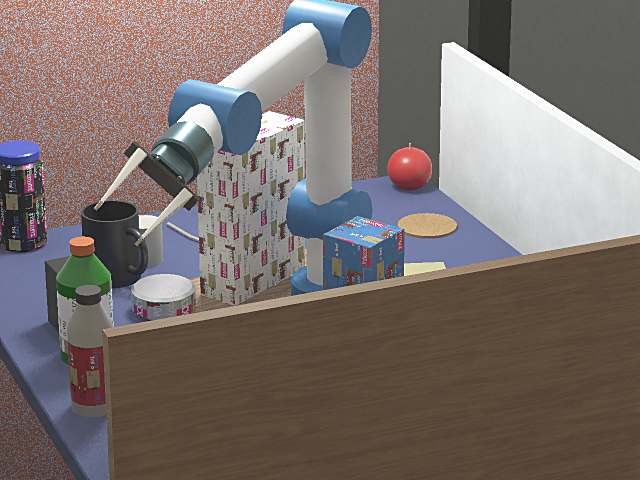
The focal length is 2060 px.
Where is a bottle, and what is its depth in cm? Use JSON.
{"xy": [87, 352], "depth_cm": 242.2}
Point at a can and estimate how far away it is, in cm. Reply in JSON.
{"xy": [163, 297], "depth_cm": 268.5}
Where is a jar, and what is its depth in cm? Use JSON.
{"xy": [22, 197], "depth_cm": 287.1}
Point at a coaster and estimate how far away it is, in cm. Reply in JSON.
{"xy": [427, 225], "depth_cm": 298.6}
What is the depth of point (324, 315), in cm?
218.9
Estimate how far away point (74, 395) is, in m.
2.455
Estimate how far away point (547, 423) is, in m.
2.361
